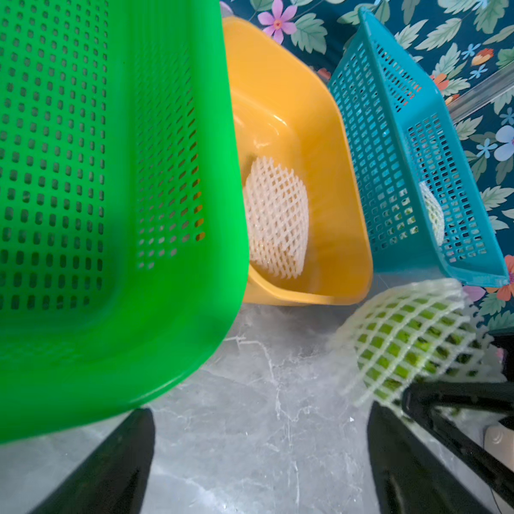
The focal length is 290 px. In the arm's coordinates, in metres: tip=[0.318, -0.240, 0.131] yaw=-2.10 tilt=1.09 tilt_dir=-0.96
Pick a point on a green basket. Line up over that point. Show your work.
Green basket: pixel (59, 255)
Where the gripper would land: (150, 418)
Error right in the image ≈ -0.071 m
Error up in the image ≈ 0.081 m
Image right, in the arm's axes = (cos(yaw), sin(yaw)) = (cos(-2.10), sin(-2.10)) = (-0.505, -0.863)
Image up, in the arm's axes = (-sin(yaw), cos(yaw)) = (0.863, -0.505)
Move = error right × image right + error up × image up = -0.071 × (-0.505, -0.863) + 0.081 × (0.863, -0.505) = (0.106, 0.020) m
Target = tip + move = (0.318, -0.240) + (0.106, 0.020) = (0.424, -0.220) m
Distance to move = √(0.106² + 0.020²) = 0.108 m
Lined up to begin with (within 0.02 m)? 0.108 ≥ 0.02, so no
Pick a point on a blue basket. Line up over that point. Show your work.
Blue basket: pixel (405, 147)
Where the gripper would land: (150, 418)
Error right in the image ≈ 0.192 m
Error up in the image ≈ 0.243 m
Image right, in the arm's axes = (cos(yaw), sin(yaw)) = (cos(-2.10), sin(-2.10)) = (-0.505, -0.863)
Image up, in the arm's axes = (-sin(yaw), cos(yaw)) = (0.863, -0.505)
Move = error right × image right + error up × image up = 0.192 × (-0.505, -0.863) + 0.243 × (0.863, -0.505) = (0.113, -0.288) m
Target = tip + move = (0.318, -0.240) + (0.113, -0.288) = (0.431, -0.528) m
Distance to move = √(0.113² + (-0.288)²) = 0.309 m
Lined up to begin with (within 0.02 m)? 0.309 ≥ 0.02, so no
